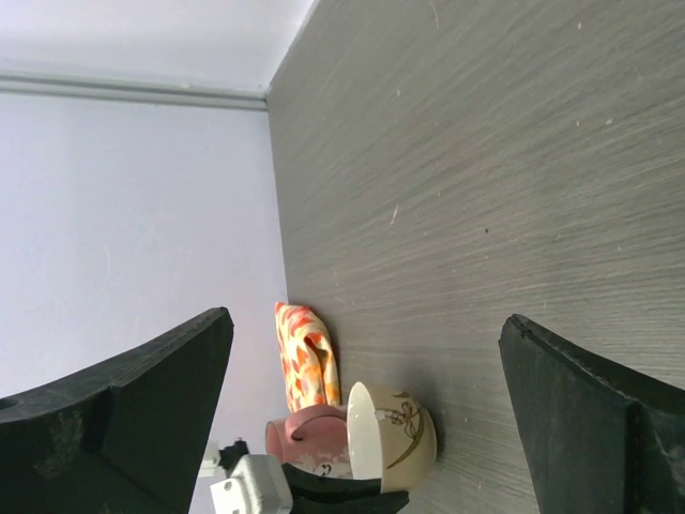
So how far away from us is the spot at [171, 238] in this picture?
Roughly 88.4 cm from the viewpoint.
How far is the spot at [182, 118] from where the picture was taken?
I'd say 92.0 cm.
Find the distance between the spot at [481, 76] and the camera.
It's 35.1 cm away.
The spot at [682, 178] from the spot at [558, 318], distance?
Straight line: 11.4 cm.
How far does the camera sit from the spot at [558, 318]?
29.6 cm from the camera.
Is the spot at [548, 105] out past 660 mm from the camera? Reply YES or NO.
NO
